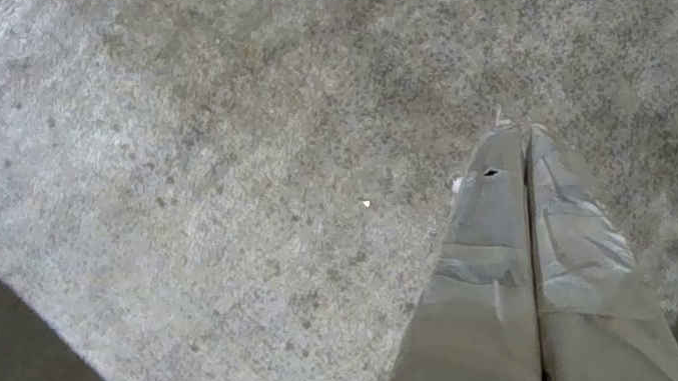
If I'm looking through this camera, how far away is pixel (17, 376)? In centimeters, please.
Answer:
63.5 cm
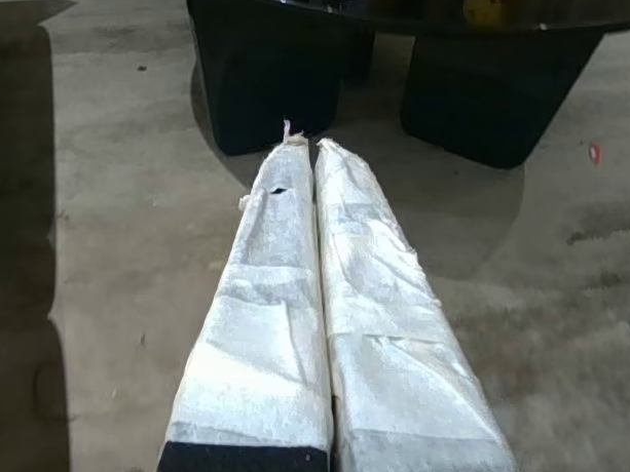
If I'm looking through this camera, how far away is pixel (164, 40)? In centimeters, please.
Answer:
149.7 cm
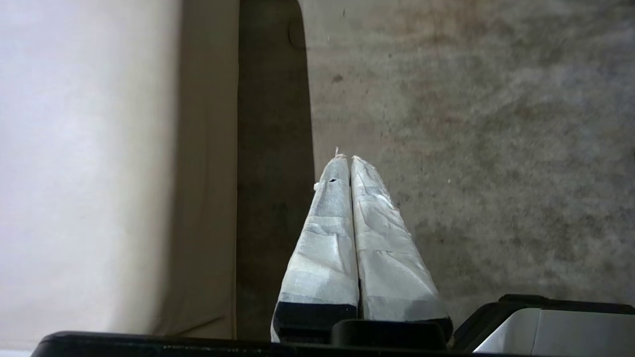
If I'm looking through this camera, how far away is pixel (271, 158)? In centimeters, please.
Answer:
71.1 cm
